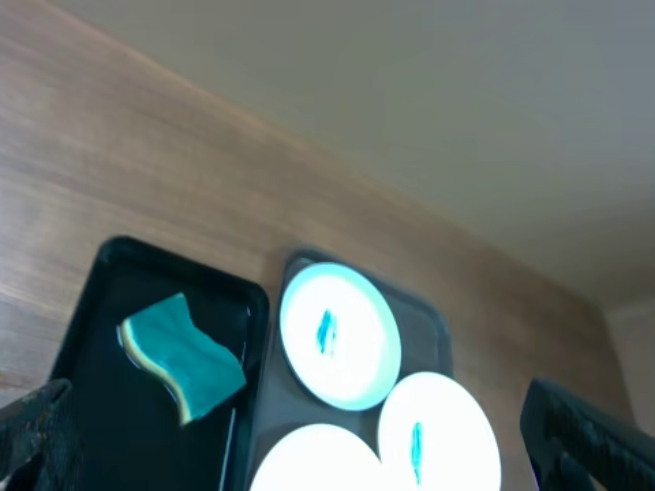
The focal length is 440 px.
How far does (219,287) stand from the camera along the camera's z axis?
489mm

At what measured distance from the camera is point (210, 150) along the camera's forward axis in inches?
22.79

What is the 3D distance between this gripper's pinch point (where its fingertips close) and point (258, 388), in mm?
384

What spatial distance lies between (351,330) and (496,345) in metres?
0.303

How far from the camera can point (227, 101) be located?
634mm

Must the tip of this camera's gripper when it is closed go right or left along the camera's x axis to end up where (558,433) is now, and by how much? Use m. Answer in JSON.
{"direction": "right", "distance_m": 0.049}

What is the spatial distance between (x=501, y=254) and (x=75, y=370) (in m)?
0.763

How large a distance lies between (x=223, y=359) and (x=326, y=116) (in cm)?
38.9

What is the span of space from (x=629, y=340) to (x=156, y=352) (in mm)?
1004

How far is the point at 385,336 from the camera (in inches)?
23.82

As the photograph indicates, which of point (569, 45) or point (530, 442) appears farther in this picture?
point (569, 45)

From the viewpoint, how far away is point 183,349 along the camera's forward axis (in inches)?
16.21

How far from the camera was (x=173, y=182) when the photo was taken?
52.4cm

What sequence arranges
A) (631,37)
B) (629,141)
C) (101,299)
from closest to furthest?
(101,299) → (631,37) → (629,141)

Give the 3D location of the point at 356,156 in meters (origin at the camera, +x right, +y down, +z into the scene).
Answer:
(0.046, -0.144, 0.716)

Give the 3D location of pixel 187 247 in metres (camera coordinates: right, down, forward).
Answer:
(-0.160, 0.002, 0.498)

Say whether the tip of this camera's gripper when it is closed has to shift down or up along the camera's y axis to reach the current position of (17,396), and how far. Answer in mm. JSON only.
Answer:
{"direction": "down", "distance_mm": 91}

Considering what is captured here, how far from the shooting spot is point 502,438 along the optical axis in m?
0.657

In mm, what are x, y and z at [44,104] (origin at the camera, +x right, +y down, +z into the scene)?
(-315, -157, 471)

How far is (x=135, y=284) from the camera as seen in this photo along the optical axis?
0.443m

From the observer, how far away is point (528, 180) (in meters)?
0.736

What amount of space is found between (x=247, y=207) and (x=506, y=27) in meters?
0.377

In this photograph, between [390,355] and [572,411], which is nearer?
[572,411]

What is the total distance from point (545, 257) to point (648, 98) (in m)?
0.378

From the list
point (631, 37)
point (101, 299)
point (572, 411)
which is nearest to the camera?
point (572, 411)

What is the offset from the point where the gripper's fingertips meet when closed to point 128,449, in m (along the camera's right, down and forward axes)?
(-0.169, 0.146, 0.283)

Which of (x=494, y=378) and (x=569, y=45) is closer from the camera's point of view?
(x=569, y=45)
